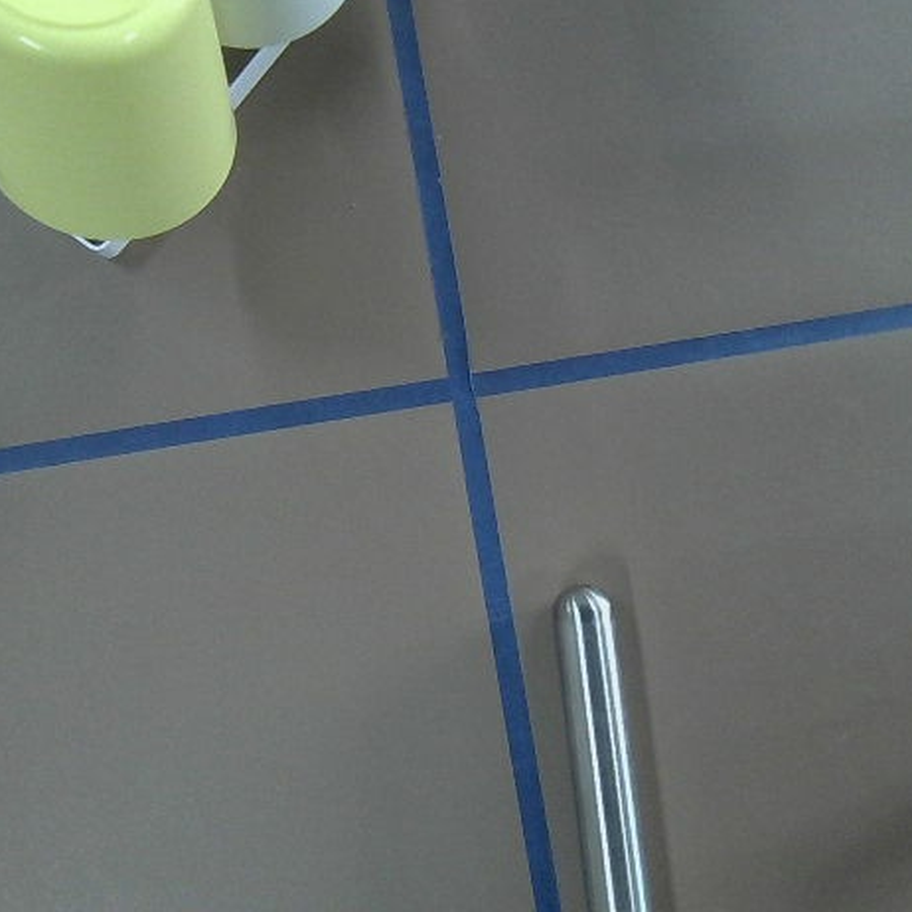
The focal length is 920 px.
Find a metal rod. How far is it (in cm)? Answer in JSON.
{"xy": [612, 851], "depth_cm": 35.0}
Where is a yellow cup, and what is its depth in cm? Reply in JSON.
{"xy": [91, 68], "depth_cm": 22.2}
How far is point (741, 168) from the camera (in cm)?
37.1
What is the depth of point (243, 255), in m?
0.36
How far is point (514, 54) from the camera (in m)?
0.37
